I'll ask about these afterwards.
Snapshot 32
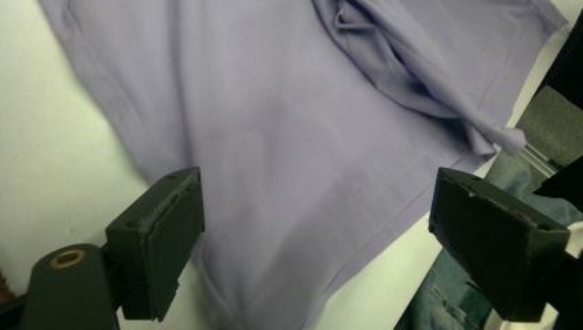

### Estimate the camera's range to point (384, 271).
About 0.145 metres

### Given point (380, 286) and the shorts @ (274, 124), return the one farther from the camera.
The shorts @ (274, 124)

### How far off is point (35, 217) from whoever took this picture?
About 0.120 metres

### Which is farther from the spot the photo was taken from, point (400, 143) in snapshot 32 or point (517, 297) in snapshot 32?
Point (400, 143) in snapshot 32

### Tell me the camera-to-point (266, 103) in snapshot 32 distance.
About 0.173 metres

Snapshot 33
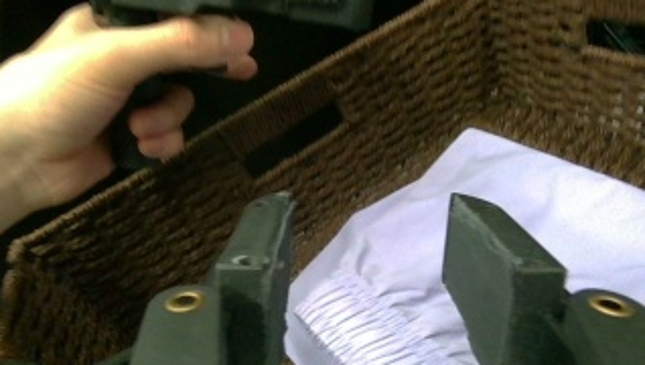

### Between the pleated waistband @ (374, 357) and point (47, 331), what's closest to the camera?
The pleated waistband @ (374, 357)

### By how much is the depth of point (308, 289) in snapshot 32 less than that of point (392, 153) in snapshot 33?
0.228 metres

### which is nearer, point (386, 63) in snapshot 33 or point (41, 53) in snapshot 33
Point (41, 53) in snapshot 33

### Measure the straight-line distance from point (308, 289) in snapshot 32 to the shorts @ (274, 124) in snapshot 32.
About 0.088 metres

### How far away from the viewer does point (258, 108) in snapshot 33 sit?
About 0.294 metres

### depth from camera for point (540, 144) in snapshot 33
About 0.337 metres

